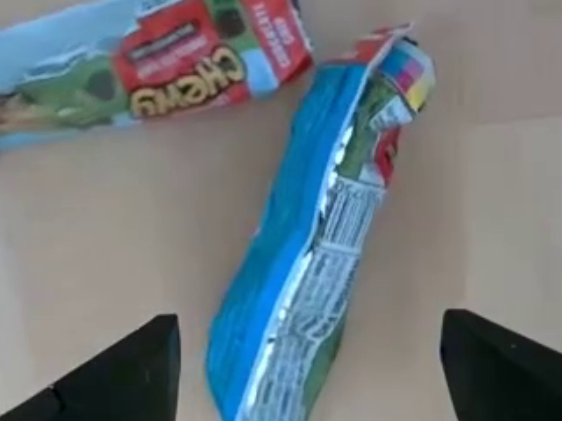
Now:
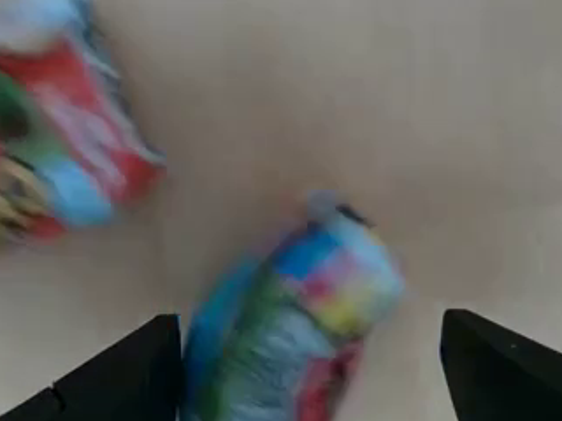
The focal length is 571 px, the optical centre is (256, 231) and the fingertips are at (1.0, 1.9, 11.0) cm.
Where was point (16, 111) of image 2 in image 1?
[236, 15]
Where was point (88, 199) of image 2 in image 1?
[266, 77]
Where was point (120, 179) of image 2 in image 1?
[287, 65]
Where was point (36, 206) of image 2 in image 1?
[237, 77]
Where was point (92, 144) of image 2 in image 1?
[275, 40]
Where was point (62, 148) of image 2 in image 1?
[257, 42]
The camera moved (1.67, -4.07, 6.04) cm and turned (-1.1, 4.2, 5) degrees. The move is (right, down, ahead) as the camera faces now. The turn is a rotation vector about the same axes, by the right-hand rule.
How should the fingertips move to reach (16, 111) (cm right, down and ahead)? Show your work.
Match in image 1: (236, 15)
Lens distortion: small
With the camera's turn undone = (236, 15) rotated by (1.1, -4.2, -5) degrees = (174, 5)
Parallax in x = 174 - 16 = 158 px
Pixels from centre = 174 - 256 = -82 px
Depth = (focal length × move right - pixels from centre × move ahead) / parallax = (571 × 1.67 - (-82) × 6.04) / 158 = (953.57 - (-495.28)) / 158 = 1448.85 / 158 = 9.2 cm
Right of the camera = (x - centre x) × depth / focal length = (16 - 256) × 9.2 / 571 = -3.9 cm
Down from the camera = (y - centre y) × depth / focal length = (111 - 231) × 9.2 / 571 = -1.9 cm
Offset = (right, down, depth) - fingertips = (-3.9, -1.9, 9.2) - (1.0, 1.9, 11.0) = (-4.9, -3.8, -1.8) cm
Would the fingertips close on that exact spot? no
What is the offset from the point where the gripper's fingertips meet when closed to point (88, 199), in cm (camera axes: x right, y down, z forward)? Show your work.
Match in image 1: (266, 77)
Lens distortion: small
With the camera's turn undone = (266, 77) rotated by (1.1, -4.2, -5) degrees = (210, 66)
Parallax in y = 66 - 199 = -133 px
Pixels from centre = 66 - 231 = -165 px
Depth = (focal length × move down - pixels from centre × move ahead) / parallax = (571 × (-4.07) - (-165) × 6.04) / (-133) = (-2323.97 - (-996.6)) / (-133) = -1327.37 / (-133) = 10.0 cm
Right of the camera = (x - centre x) × depth / focal length = (88 - 256) × 10.0 / 571 = -2.9 cm
Down from the camera = (y - centre y) × depth / focal length = (199 - 231) × 10.0 / 571 = -0.6 cm
Offset = (right, down, depth) - fingertips = (-2.9, -0.6, 10.0) - (1.0, 1.9, 11.0) = (-3.9, -2.5, -1.0) cm
Would the fingertips close on that exact spot? no
